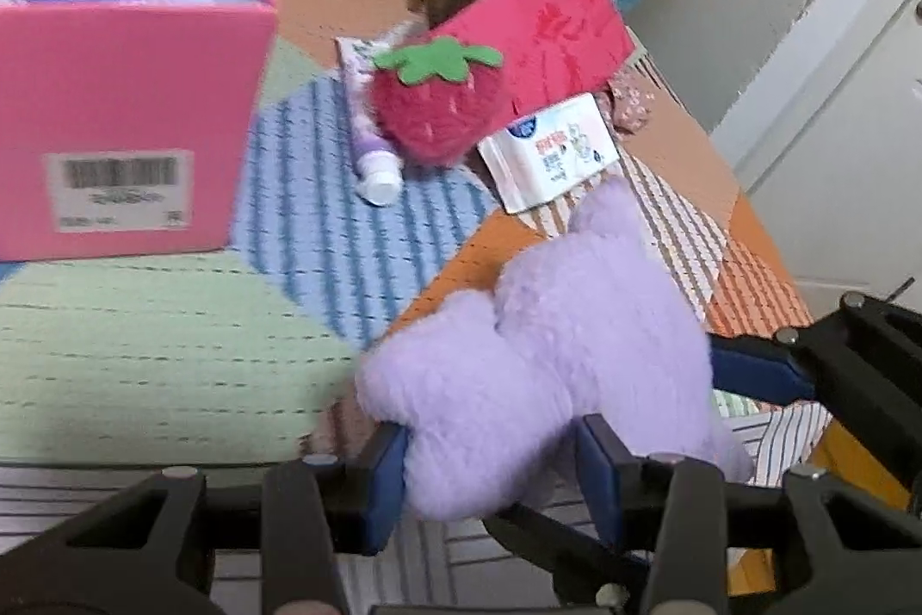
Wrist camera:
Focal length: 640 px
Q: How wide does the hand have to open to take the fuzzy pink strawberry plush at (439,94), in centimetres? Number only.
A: 5.9
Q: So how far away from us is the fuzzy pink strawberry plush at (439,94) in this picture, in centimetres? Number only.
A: 26.7
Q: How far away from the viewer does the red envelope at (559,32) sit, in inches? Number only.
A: 14.3
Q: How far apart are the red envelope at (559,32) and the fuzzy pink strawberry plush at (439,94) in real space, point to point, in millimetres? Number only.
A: 133
